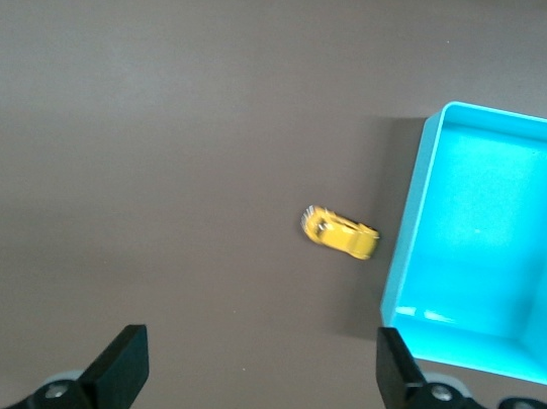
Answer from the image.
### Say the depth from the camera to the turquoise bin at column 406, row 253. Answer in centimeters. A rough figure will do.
47 centimeters

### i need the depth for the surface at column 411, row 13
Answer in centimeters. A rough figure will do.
53 centimeters

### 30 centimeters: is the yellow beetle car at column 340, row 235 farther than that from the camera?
yes

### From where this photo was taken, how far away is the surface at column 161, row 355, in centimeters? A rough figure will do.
63 centimeters

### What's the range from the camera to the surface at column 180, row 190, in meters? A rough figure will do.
0.59 meters

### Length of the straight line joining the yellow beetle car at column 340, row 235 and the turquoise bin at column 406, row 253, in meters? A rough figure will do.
0.11 meters

